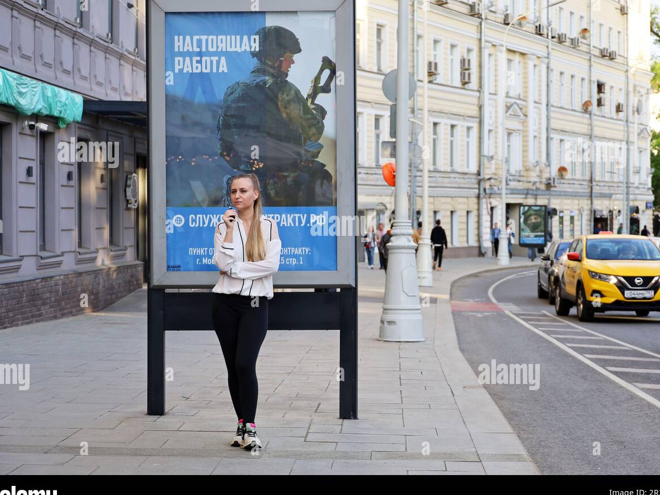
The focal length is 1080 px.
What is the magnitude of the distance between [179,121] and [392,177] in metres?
16.2

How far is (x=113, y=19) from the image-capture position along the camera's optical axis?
23.1 metres

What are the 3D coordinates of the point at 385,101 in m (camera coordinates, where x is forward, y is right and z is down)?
(54.20, 2.76, -7.31)

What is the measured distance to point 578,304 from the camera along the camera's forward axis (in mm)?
20743

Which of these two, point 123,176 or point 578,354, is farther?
point 123,176

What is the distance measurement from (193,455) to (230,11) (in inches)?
143

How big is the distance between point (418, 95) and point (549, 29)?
50.1ft

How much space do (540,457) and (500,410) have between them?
199cm

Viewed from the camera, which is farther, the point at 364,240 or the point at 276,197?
the point at 364,240

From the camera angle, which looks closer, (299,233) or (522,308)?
(299,233)

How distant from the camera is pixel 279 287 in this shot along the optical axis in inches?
346

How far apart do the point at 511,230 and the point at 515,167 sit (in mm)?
7112

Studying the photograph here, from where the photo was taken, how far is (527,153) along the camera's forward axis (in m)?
67.2

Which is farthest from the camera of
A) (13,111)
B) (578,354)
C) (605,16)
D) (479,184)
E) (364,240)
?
(605,16)

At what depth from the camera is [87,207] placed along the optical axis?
21.5 m

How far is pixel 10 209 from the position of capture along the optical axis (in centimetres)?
1731

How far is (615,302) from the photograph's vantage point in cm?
2013

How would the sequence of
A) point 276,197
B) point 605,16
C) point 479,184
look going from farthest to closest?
1. point 605,16
2. point 479,184
3. point 276,197

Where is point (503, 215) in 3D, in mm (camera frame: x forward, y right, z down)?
(51553, 8239, -1545)

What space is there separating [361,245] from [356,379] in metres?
38.1

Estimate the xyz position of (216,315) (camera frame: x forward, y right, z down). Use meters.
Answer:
(7.62, -0.80, 0.48)

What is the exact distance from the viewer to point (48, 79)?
18.7 meters

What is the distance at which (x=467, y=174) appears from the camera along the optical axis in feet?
197
